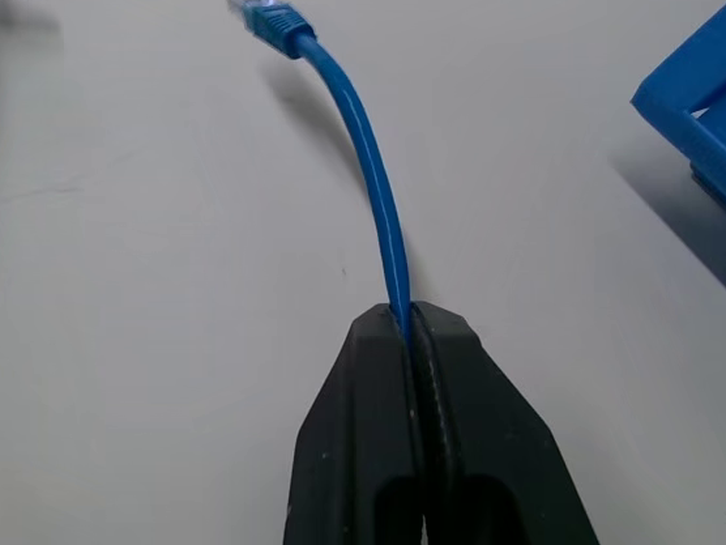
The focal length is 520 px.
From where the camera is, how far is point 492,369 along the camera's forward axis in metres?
0.073

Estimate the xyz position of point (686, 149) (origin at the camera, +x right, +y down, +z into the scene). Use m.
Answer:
(0.080, -0.031, 0.129)

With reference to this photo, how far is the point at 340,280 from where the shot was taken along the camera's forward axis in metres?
0.130

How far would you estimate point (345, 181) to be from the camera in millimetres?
147

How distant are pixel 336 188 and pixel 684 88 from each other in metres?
0.091

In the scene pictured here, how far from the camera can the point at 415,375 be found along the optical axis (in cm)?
7.9

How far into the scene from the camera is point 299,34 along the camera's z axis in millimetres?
130

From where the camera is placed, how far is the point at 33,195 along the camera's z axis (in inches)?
5.91

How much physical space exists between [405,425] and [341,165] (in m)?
0.100

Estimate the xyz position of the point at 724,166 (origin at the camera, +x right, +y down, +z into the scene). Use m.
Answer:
(0.086, -0.025, 0.122)

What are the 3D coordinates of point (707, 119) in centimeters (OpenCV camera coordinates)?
(8.5, -3.8, 12.8)

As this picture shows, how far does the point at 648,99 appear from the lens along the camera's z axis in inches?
5.15

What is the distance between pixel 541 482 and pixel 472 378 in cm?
1.6

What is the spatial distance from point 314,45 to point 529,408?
0.101 m

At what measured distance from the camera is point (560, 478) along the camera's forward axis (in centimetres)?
6.1

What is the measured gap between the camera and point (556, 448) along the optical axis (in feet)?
0.210
